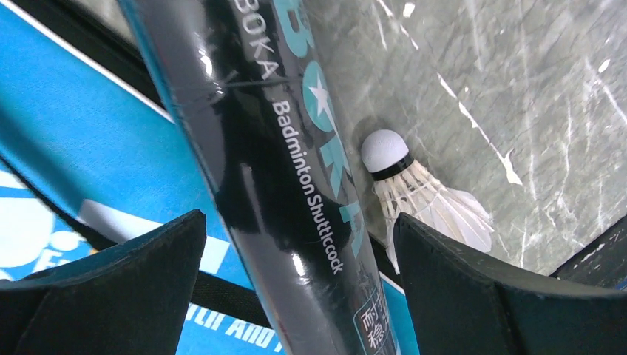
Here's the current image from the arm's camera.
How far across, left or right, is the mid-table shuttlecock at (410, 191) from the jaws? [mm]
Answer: Right 61 mm.
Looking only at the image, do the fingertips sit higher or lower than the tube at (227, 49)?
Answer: Lower.
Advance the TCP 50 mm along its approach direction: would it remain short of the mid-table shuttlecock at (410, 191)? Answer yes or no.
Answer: No.
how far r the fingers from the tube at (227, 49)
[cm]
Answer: 7.8 cm.
